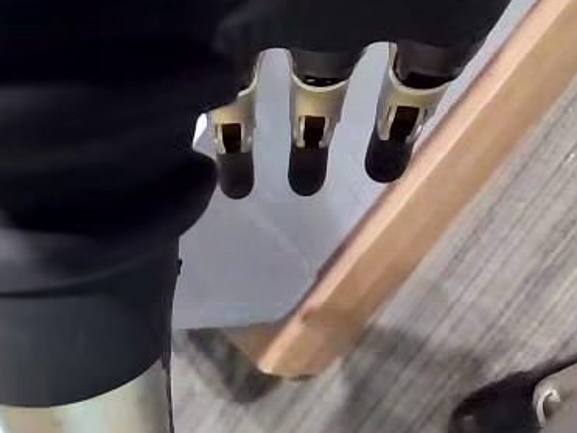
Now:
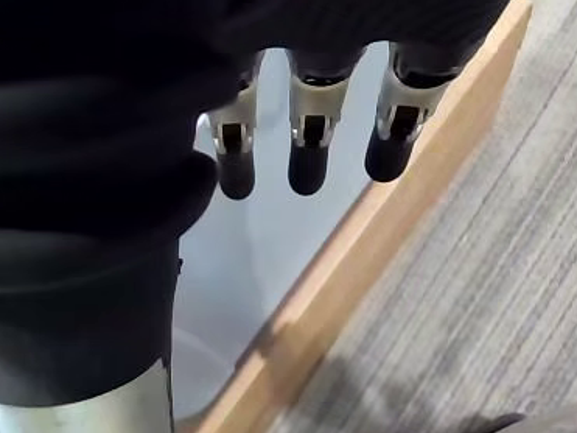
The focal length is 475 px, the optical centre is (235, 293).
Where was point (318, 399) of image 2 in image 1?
[393, 325]
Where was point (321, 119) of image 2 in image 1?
on the gripper
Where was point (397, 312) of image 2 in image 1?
[486, 237]
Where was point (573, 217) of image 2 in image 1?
out of view
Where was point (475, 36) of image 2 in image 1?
on the gripper
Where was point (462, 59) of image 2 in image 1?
on the gripper
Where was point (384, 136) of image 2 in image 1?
on the gripper
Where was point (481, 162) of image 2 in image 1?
out of view
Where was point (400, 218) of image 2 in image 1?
[498, 133]
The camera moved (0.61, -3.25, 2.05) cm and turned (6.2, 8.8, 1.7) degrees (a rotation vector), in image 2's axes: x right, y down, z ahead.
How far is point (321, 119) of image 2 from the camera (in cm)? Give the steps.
Same point in image 1: it moves with the camera, so can't triangulate
Depth by eye ≈ 12.9 cm
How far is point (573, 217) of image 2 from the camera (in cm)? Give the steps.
Same point in image 1: out of view, so can't triangulate
Depth by eye ≈ 53.9 cm
